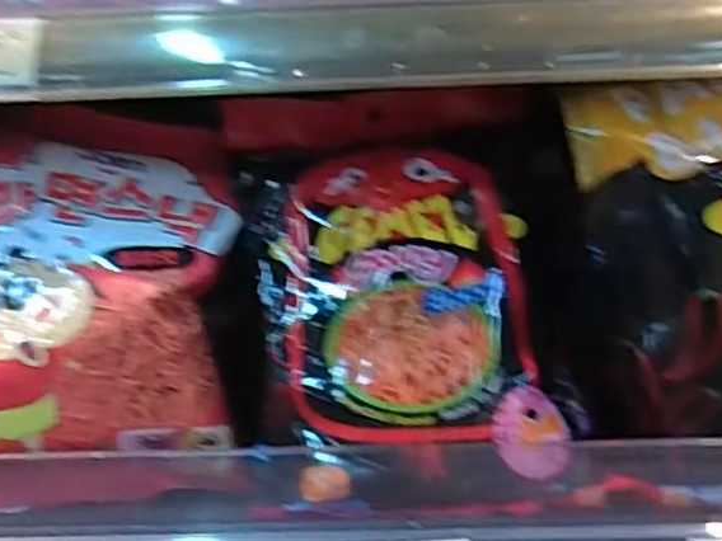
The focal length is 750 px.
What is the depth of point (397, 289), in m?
0.318
